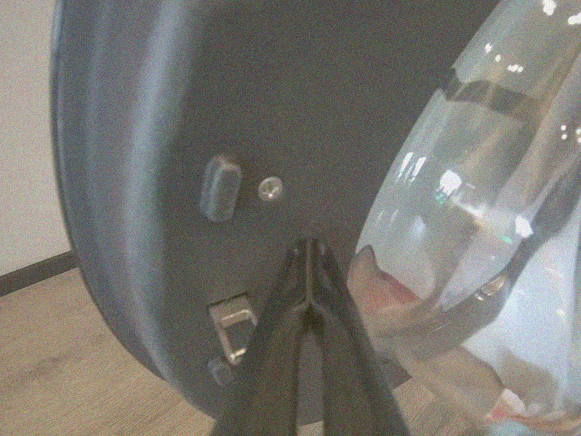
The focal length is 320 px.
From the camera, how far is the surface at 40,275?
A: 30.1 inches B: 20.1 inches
A
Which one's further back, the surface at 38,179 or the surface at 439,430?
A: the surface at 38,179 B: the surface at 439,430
A
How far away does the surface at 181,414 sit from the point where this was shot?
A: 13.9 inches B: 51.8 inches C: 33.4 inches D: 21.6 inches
D
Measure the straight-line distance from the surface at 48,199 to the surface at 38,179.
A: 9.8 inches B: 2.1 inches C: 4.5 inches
B
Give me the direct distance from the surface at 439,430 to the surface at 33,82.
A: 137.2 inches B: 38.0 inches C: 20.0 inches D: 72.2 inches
B
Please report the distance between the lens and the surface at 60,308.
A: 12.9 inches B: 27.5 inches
B
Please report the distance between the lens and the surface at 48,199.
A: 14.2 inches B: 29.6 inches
B
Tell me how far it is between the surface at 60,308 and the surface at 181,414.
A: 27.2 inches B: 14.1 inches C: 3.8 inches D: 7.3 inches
B
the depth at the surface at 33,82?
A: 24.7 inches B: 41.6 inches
A
